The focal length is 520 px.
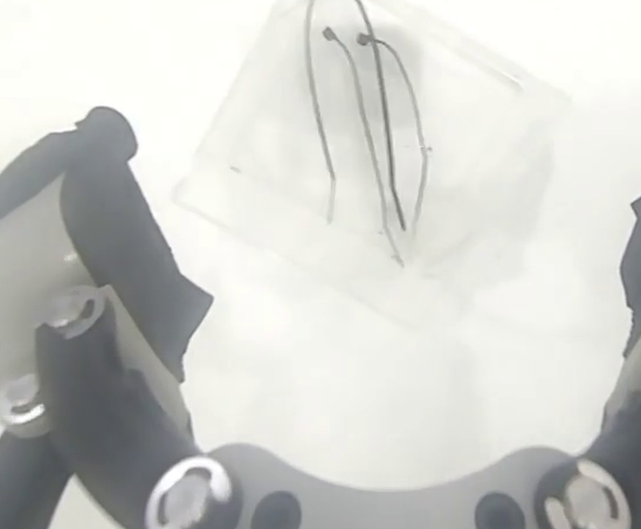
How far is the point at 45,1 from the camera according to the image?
0.194 m

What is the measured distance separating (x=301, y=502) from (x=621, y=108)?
0.601 ft

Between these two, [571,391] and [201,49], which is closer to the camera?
[201,49]

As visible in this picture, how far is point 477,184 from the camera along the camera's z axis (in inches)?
7.91

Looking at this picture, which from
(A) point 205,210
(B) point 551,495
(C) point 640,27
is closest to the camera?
(B) point 551,495

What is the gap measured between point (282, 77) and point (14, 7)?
0.102 m

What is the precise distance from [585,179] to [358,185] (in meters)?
0.092

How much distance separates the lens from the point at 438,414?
249 millimetres

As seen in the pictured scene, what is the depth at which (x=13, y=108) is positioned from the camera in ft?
0.700

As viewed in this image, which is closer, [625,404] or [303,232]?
[625,404]

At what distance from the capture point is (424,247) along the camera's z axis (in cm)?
21.6

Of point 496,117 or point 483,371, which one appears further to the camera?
point 483,371

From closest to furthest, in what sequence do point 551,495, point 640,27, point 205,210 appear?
point 551,495
point 640,27
point 205,210

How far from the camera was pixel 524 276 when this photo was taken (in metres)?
0.215

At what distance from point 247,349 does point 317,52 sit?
13.2cm

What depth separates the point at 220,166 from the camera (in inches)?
8.38

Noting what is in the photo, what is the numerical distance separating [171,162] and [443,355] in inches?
5.54

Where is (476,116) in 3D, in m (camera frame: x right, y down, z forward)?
(0.062, -0.058, 0.189)

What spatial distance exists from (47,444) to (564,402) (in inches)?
8.34

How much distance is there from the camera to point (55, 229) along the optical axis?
9.3 centimetres

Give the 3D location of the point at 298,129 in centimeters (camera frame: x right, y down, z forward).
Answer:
(-0.8, -5.5, 20.2)

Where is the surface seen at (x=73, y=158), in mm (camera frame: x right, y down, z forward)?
(-45, -21, 103)

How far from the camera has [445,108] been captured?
0.189 m
